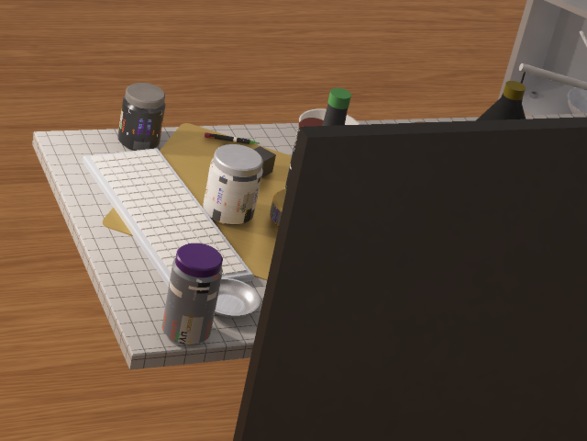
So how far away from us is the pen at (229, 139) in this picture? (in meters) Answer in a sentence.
That's 2.53 meters.

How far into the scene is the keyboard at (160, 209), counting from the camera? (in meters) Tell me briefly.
Maybe 2.29 meters.

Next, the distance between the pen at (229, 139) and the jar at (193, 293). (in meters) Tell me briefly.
About 0.58 meters, straight-line.

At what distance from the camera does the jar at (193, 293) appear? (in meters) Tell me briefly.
Close to 2.00 meters.

